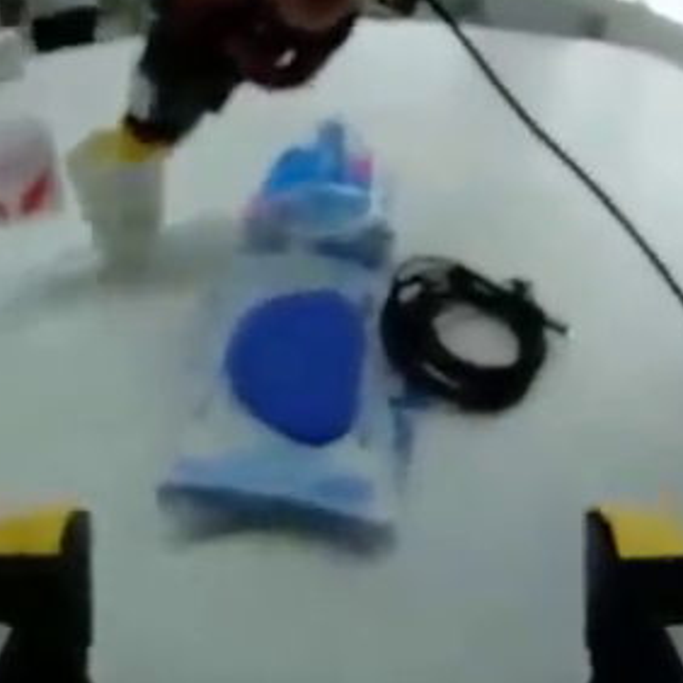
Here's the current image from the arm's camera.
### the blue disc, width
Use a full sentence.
The blue disc has a width of 7.4 cm.

